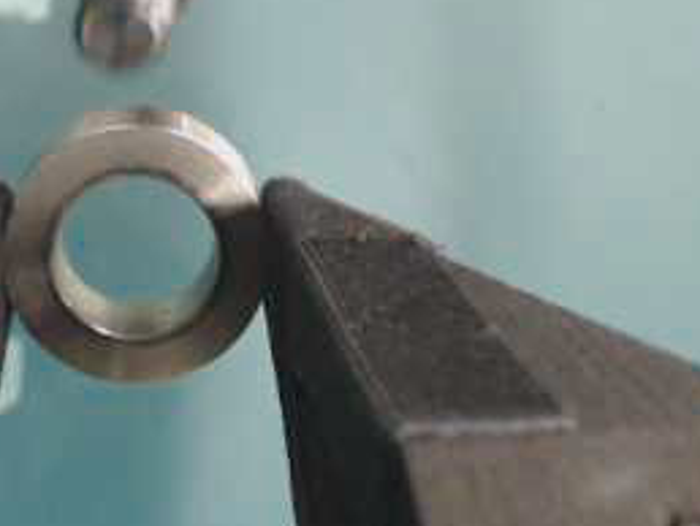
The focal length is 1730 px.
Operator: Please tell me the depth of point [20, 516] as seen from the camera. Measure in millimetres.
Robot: 242mm
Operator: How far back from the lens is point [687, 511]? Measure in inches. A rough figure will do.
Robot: 3in
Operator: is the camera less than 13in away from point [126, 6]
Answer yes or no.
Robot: yes
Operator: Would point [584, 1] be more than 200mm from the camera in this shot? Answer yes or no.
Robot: yes
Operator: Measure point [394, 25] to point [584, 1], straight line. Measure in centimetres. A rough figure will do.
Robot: 4cm
